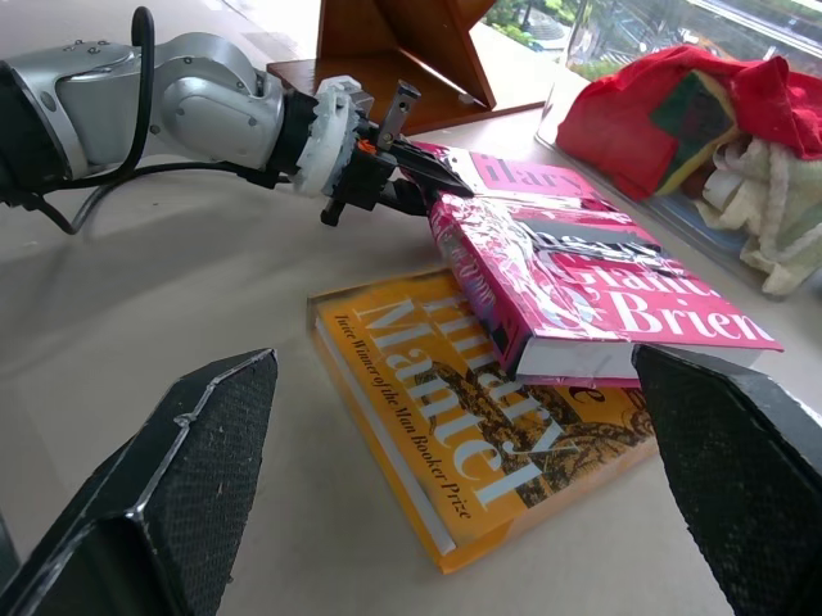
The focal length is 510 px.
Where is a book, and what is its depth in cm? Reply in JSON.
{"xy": [483, 454], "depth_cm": 21.3}
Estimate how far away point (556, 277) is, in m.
0.258
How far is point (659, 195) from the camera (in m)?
0.437
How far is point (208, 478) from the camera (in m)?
0.070
